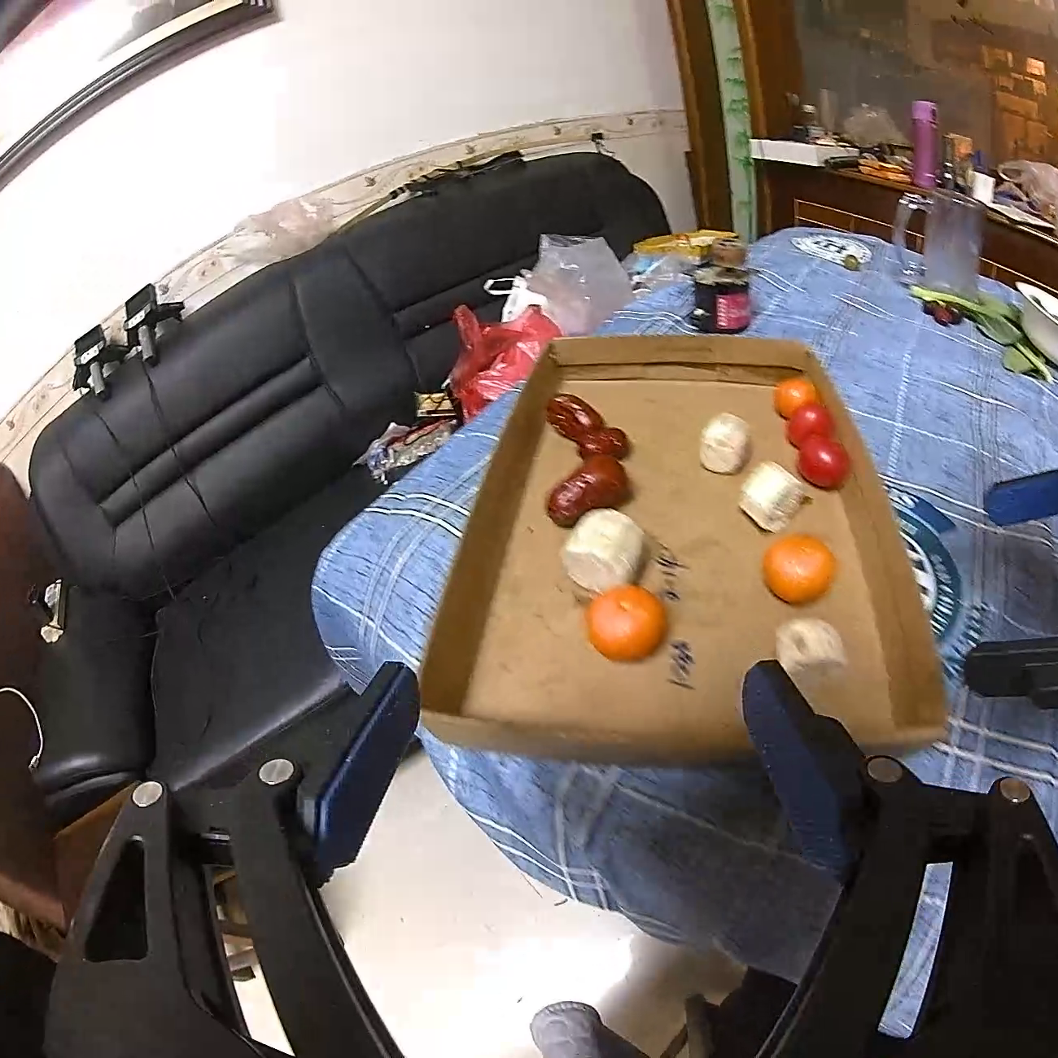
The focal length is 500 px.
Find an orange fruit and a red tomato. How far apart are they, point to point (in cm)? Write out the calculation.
Orange fruit: pixel (625, 618), depth ≈ 20.2 cm
Red tomato: pixel (824, 461), depth ≈ 26.3 cm
Difference in the image plane ≈ 14.4 cm
Depth difference = 26.3 − 20.2 = 6.1 cm
Total distance = √(difference in the image plane² + depth difference²) = √(14.4² + 6.1²) = 15.6 cm
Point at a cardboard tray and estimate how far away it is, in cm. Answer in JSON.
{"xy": [512, 674], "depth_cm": 21.7}
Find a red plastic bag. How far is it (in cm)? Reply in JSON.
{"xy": [498, 354], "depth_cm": 83.5}
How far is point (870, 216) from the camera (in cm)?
87.6
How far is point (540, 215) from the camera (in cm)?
107.8
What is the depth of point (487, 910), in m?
0.730
